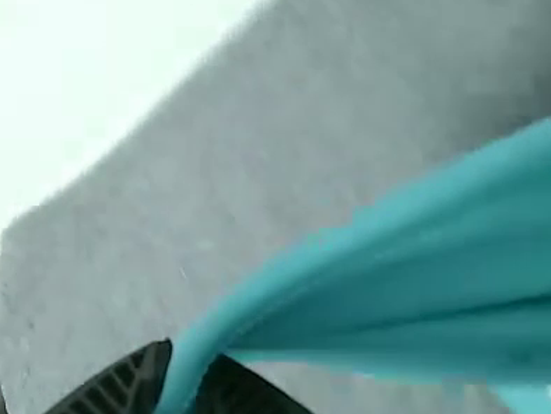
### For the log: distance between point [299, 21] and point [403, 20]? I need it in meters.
0.053

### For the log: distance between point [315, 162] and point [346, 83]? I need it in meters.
0.042

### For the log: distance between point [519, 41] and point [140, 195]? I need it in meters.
0.205

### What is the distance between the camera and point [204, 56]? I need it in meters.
0.360

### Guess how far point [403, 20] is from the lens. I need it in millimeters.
319

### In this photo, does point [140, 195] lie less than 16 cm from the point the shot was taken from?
no

